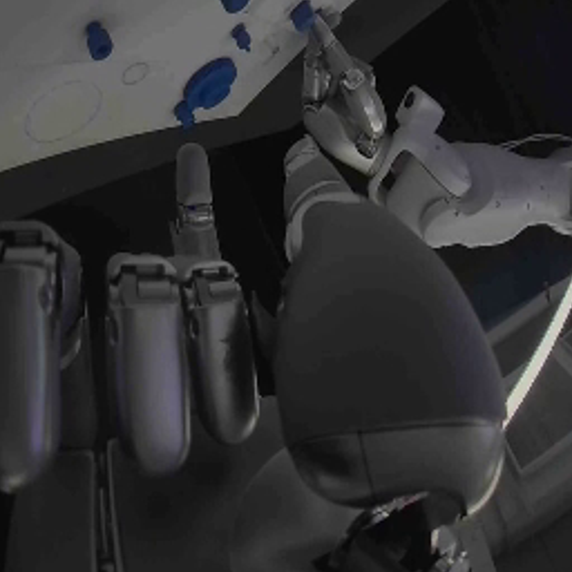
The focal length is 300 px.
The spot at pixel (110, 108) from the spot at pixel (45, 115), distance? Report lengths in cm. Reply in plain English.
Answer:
It's about 6.2 cm.
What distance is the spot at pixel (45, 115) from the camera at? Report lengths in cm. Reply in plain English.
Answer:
15.2 cm.
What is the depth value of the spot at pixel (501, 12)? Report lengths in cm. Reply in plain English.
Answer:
The camera is 81.2 cm from the spot at pixel (501, 12).
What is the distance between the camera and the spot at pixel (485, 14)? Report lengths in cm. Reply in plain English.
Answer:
82.6 cm, roughly.
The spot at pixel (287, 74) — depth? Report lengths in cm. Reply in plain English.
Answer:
Depth: 39.9 cm.
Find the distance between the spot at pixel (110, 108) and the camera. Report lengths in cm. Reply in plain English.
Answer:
Around 20.4 cm.
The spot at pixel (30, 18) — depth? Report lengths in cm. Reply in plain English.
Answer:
Somewhere near 7.9 cm.
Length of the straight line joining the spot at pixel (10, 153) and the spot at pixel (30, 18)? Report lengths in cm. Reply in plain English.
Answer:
It's about 11.7 cm.
